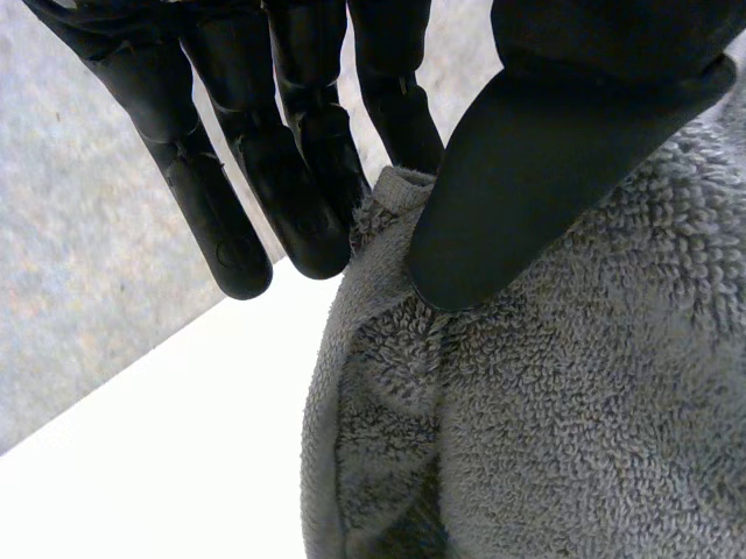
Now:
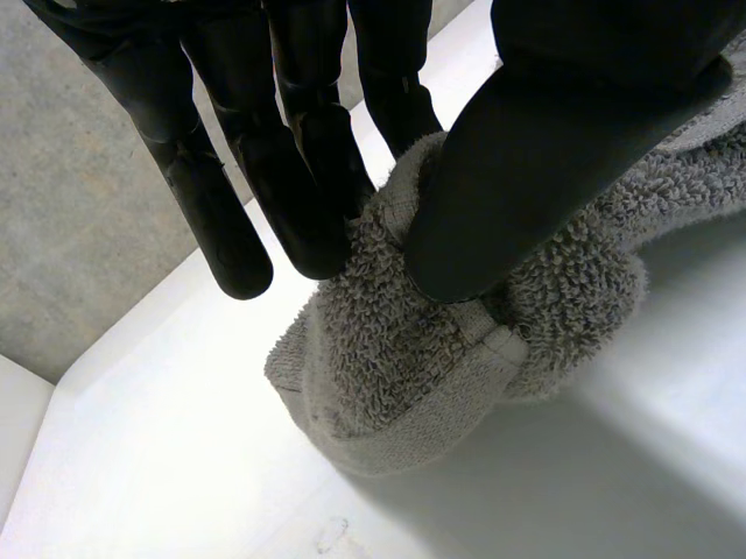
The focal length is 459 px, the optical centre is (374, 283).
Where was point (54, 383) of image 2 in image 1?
out of view
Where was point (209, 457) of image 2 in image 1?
out of view
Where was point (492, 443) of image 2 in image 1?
out of view
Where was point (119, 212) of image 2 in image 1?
[42, 332]
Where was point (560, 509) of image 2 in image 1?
out of view
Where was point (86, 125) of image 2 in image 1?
[25, 246]
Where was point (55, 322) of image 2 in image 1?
out of view
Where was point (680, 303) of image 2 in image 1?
out of view
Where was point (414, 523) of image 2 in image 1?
out of view
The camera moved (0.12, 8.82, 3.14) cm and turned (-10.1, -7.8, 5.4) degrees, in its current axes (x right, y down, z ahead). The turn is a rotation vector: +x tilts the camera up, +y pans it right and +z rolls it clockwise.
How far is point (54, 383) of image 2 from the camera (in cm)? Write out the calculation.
Match in image 1: out of view, so can't triangulate
Estimated depth ≈ 66.2 cm
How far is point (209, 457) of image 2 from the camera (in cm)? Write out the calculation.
Match in image 1: out of view, so can't triangulate
Estimated depth ≈ 29.1 cm
